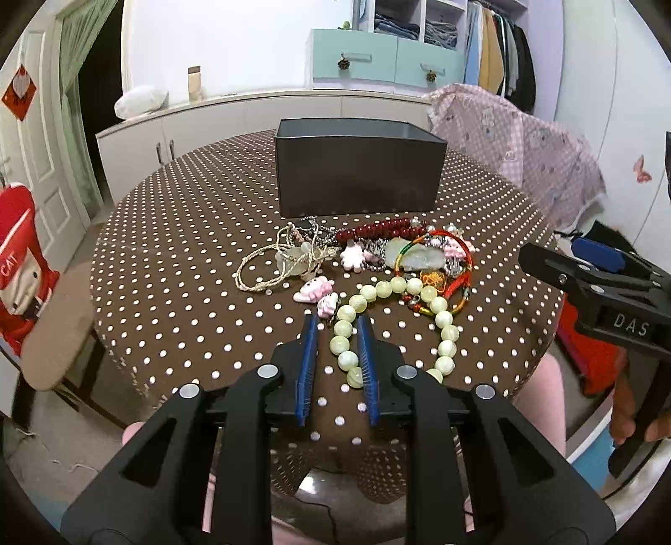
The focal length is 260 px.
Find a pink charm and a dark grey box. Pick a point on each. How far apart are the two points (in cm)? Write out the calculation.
Pink charm: at (318, 286), depth ≈ 14.5 cm
Dark grey box: at (334, 165), depth ≈ 18.8 cm
Difference across the image ≈ 8.7 cm
Depth difference = 18.8 - 14.5 = 4.3 cm
Distance = √(difference across the image² + depth difference²) = √(8.7² + 4.3²) = 9.7 cm
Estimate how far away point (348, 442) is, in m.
0.086
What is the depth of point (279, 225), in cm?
20.1
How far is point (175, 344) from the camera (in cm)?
11.3
